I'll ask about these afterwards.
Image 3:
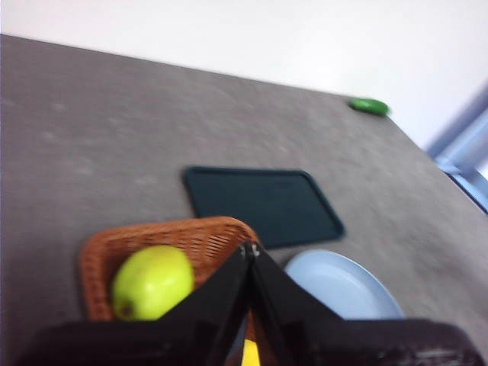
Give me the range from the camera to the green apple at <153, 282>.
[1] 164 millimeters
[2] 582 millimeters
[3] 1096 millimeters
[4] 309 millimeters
4
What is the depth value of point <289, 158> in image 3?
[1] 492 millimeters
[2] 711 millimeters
2
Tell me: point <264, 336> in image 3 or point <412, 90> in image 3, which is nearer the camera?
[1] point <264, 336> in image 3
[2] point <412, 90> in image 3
1
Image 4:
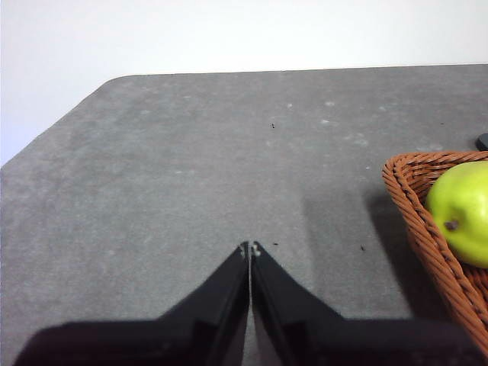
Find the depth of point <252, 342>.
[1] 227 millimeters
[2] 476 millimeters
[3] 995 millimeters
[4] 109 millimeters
1
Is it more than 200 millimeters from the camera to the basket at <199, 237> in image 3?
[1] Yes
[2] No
1
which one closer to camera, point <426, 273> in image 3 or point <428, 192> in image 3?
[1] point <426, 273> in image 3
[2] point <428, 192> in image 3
1
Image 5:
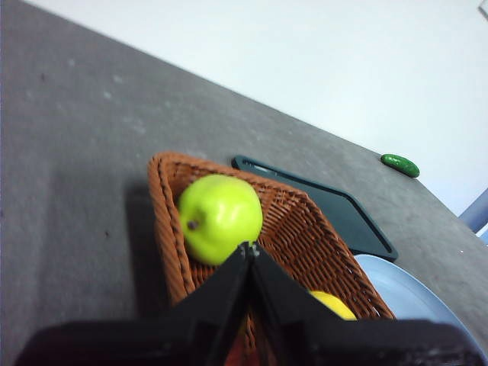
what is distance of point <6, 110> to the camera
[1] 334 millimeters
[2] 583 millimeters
1
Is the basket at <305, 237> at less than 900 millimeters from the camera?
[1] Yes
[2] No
1
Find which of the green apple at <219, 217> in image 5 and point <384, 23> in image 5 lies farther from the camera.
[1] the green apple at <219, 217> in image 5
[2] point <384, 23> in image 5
2
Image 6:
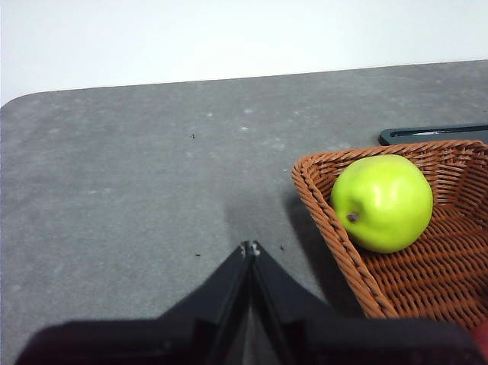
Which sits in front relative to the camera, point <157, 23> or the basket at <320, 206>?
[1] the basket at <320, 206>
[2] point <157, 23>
1
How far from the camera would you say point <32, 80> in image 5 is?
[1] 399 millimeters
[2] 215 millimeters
1
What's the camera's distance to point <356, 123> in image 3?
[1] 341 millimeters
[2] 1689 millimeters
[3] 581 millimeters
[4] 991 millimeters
4
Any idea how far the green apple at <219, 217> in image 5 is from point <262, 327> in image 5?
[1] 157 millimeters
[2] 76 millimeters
1
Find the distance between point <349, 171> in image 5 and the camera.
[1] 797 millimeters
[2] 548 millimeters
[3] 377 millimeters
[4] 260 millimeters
1
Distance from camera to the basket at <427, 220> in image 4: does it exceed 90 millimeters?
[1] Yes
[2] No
1
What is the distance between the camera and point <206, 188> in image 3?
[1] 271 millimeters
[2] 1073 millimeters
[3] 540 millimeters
3
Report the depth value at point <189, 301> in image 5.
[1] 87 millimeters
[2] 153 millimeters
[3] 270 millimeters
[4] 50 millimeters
1
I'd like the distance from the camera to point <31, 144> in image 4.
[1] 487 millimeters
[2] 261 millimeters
1
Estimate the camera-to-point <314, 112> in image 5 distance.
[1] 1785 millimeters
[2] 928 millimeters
2
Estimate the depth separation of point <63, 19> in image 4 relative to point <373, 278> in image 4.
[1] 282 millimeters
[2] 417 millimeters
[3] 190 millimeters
2
